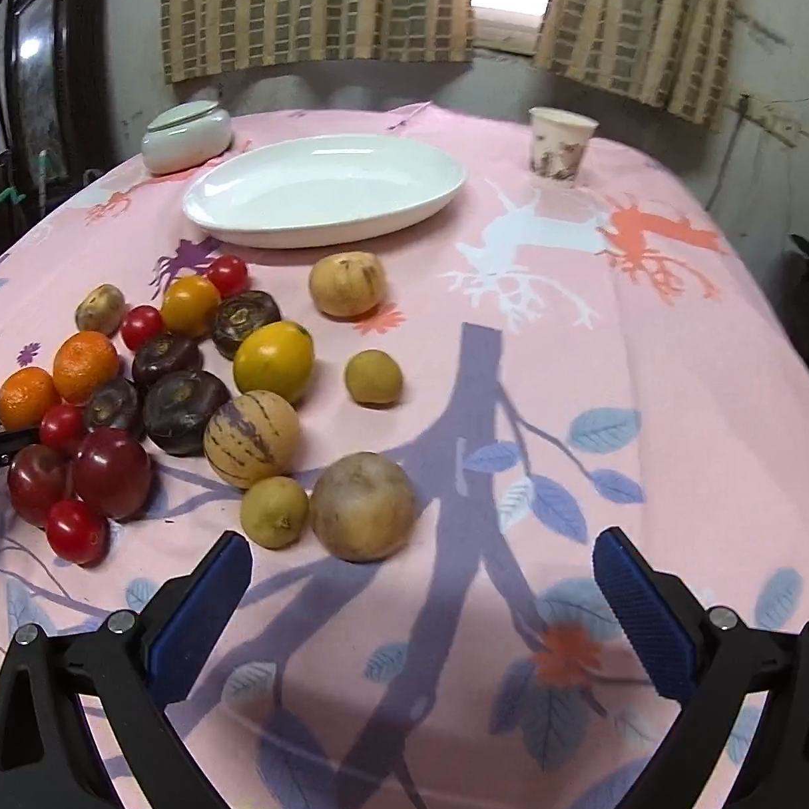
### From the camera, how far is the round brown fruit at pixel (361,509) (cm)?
About 13.5 cm.

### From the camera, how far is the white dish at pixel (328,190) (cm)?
About 33.7 cm.

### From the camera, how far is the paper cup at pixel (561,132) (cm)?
About 32.6 cm.

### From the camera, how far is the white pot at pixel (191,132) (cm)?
About 37.8 cm.

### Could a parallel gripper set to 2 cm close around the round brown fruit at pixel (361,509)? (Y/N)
N.

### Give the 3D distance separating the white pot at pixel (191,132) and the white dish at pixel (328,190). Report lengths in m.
About 0.274 m.

